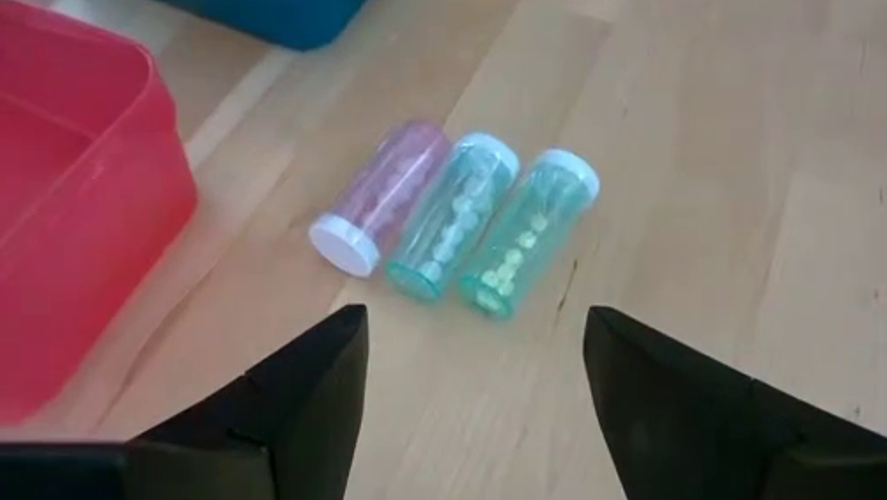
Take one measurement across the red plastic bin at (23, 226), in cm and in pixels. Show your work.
Actual span ≈ 13.9 cm
Edges: (23, 4), (23, 417)
Span in the image = 417 - 4 = 413 px
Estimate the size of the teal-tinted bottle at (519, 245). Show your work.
Actual span ≈ 6.7 cm
Edges: (477, 308), (578, 158)
Span in the image = √((578 - 477)² + (308 - 158)²) = 181 px
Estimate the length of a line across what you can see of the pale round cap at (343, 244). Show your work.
Actual span ≈ 2.7 cm
Edges: (312, 225), (376, 265)
Span in the image = √((376 - 312)² + (265 - 225)²) = 75 px
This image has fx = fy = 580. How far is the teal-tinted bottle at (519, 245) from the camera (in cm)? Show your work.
Depth = focal length · actual span / span in the image = 580 · 6.7 / 181 = 21.5 cm
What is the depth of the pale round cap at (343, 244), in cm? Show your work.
Depth = focal length · actual span / span in the image = 580 · 2.7 / 75 = 20.9 cm
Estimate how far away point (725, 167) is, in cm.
24.3
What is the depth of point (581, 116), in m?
0.257
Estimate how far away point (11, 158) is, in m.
0.245
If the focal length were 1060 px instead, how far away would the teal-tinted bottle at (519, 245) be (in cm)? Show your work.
Depth = focal length · actual span / span in the image = 1060 · 6.7 / 181 = 39.2 cm
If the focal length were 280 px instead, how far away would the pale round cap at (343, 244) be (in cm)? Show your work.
Depth = focal length · actual span / span in the image = 280 · 2.7 / 75 = 10.1 cm
